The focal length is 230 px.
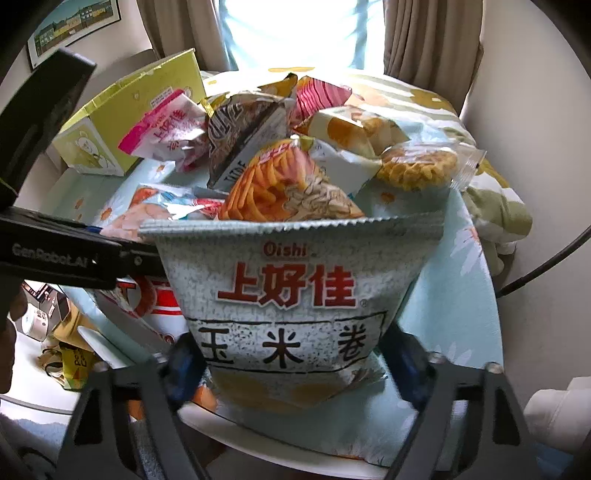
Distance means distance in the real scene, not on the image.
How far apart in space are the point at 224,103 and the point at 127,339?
8.11 inches

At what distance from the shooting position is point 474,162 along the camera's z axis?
13.5 centimetres

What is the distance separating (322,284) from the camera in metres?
0.07

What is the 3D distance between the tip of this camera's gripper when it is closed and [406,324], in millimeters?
72

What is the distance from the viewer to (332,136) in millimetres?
179

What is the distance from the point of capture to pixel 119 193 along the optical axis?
22.8 cm

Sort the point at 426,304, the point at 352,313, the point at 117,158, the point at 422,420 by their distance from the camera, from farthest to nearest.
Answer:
the point at 117,158 → the point at 426,304 → the point at 352,313 → the point at 422,420

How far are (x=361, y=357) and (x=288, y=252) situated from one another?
0.05m

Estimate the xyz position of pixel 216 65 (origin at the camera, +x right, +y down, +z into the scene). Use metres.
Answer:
(-0.535, -1.249, 1.070)

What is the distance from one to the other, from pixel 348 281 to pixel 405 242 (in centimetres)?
2.2

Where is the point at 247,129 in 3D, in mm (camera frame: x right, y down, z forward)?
(-36, -91, 150)

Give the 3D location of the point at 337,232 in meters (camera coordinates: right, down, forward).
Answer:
(0.012, -0.006, 0.066)

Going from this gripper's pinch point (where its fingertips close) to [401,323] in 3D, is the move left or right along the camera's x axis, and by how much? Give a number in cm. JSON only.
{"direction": "right", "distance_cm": 6.8}

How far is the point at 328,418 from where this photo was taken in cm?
10.1

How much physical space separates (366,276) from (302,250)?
0.069 ft

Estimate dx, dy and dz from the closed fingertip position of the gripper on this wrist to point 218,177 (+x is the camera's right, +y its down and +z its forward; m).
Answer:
(-0.071, -0.103, 0.059)

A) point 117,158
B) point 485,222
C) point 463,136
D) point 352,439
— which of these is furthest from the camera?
point 463,136

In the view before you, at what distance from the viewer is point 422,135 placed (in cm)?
24.9

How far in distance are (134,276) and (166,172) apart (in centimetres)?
19.2

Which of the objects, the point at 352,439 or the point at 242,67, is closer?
the point at 352,439

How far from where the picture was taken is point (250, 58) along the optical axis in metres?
1.06

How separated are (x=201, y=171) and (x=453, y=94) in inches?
50.10

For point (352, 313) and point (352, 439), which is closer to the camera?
point (352, 313)

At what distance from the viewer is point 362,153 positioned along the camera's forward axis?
6.64 inches

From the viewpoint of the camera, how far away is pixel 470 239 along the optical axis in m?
0.11

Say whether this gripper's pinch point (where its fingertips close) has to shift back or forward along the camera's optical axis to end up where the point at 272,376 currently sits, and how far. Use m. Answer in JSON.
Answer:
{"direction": "back", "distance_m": 0.057}

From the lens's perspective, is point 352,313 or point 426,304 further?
point 426,304
